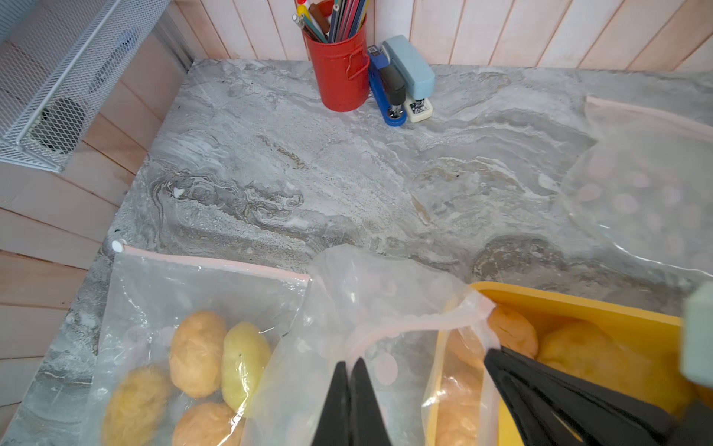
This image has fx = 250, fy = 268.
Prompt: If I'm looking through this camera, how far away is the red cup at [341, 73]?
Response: 14.8 inches.

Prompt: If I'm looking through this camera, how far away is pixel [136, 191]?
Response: 17.2 inches.

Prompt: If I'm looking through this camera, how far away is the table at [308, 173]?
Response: 15.9 inches.

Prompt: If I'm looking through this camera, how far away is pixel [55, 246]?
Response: 16.0 inches.

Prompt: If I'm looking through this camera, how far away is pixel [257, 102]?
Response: 18.5 inches.

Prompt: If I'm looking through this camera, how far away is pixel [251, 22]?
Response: 17.9 inches.

